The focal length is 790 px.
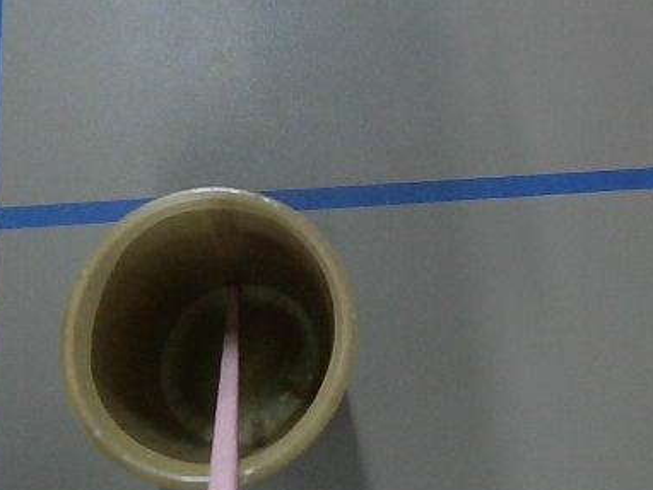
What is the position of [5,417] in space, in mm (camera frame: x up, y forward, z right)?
(-72, 337, -133)

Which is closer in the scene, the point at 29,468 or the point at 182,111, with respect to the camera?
the point at 29,468

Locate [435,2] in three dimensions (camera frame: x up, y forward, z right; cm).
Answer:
(11.9, 37.9, 5.3)

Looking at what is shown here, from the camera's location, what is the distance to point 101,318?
0.766ft

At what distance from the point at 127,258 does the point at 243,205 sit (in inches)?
1.50

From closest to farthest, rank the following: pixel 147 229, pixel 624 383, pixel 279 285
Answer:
pixel 147 229 < pixel 279 285 < pixel 624 383

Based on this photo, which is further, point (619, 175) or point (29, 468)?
point (619, 175)

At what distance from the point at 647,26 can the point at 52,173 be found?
0.292 m

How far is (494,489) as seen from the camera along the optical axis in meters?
0.335

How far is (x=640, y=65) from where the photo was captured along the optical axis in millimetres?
375

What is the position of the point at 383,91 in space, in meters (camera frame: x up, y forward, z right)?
(0.073, 0.369, 0.027)

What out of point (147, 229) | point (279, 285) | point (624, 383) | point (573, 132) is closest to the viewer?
point (147, 229)

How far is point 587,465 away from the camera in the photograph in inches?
13.31

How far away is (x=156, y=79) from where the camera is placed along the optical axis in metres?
0.368

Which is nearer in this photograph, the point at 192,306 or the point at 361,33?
the point at 192,306

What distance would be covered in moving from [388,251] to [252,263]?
0.076 m

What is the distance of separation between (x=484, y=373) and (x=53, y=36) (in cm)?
25.2

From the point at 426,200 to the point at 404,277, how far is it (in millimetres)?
37

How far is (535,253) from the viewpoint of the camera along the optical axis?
13.99 inches

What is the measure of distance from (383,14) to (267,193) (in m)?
0.106

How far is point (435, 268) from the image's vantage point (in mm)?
353

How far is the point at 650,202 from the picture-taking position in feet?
1.186

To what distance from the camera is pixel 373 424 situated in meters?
0.339
